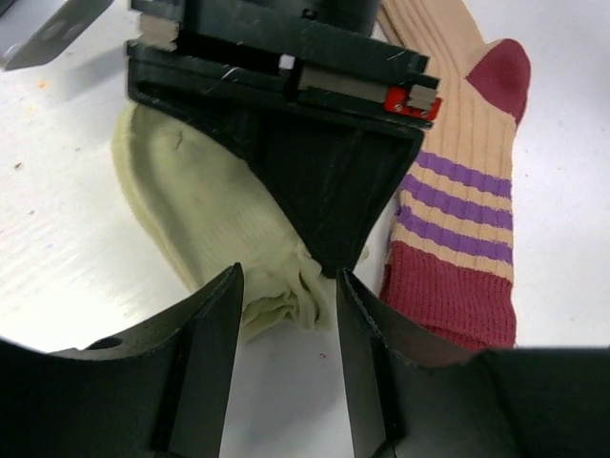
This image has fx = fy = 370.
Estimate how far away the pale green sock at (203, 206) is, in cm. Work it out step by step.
Physical size ≈ 12.2 cm
Edges: (128, 104), (285, 319)
Apparent size = √((285 − 128)² + (319 − 104)²) = 266 px
Depth = focal length × physical size ÷ apparent size = 370 × 12.2 ÷ 266 = 17.0 cm
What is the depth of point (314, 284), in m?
0.176
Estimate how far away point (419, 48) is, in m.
0.234
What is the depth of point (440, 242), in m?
0.203
